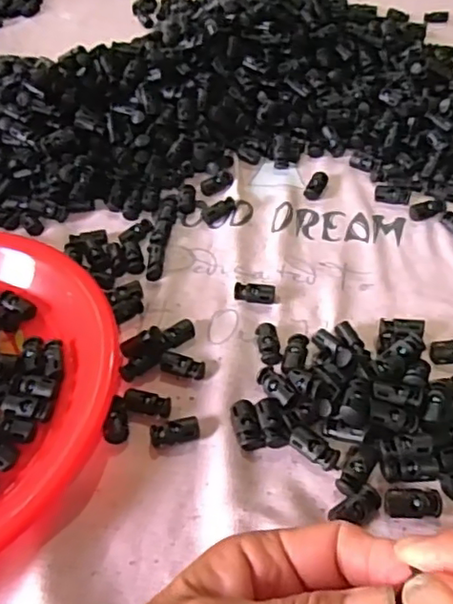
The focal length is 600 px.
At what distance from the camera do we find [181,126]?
19.79 inches

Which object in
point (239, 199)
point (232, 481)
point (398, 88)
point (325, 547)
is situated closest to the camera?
point (325, 547)

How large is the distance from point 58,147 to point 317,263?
22.9cm

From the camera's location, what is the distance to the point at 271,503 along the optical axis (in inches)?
12.25

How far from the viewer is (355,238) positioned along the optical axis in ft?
1.462

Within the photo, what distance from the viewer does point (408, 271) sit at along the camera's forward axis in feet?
1.373

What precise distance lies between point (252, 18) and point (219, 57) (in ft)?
0.162

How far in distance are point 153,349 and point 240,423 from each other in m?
0.074

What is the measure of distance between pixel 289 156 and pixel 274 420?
26.1 centimetres

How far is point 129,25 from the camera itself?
2.327ft

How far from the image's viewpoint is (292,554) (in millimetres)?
226

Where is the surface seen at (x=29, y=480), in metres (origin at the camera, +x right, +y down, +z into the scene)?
(-0.106, 0.096, 0.328)

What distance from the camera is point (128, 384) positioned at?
0.367m

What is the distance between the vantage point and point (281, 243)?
44.1cm

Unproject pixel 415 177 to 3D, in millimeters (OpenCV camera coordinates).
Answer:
(153, -100, 481)

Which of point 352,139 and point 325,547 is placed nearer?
point 325,547

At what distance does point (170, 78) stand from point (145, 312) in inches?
8.92

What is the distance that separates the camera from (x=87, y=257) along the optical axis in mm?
437

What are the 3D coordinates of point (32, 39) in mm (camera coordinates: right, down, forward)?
(-222, -302, 694)

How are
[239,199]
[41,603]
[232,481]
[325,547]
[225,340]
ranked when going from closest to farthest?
[325,547] < [41,603] < [232,481] < [225,340] < [239,199]

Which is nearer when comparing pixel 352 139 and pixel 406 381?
pixel 406 381

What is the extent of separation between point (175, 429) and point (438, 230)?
0.814 feet

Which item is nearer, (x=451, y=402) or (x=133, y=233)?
(x=451, y=402)
